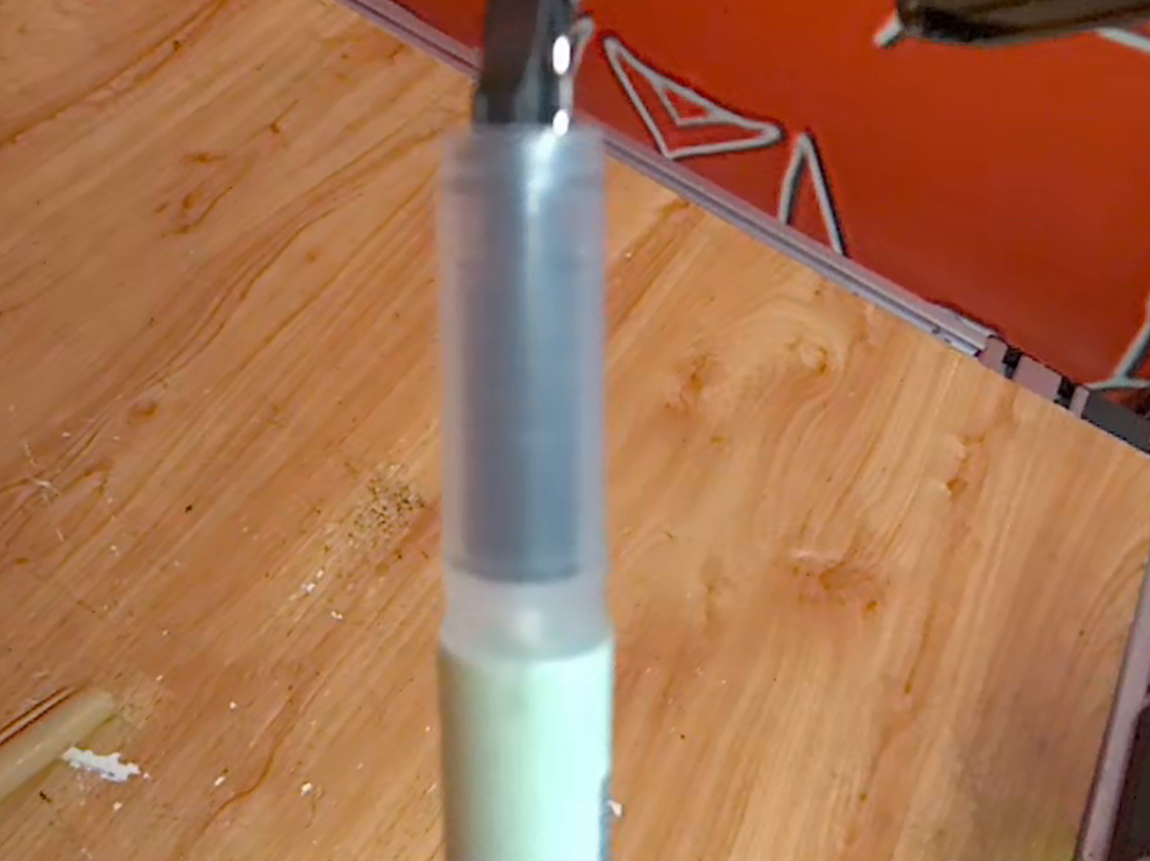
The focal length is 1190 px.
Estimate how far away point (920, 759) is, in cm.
43.3
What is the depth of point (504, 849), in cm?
8.0
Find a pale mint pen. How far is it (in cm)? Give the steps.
Pixel: (523, 677)
Edge pixels: (443, 725), (610, 725)
Apparent size = 610 − 443 = 167 px
Actual size ≈ 1.1 cm
Depth = focal length × actual size ÷ apparent size = 1190 × 1.1 ÷ 167 = 7.8 cm
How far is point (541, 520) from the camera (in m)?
0.076
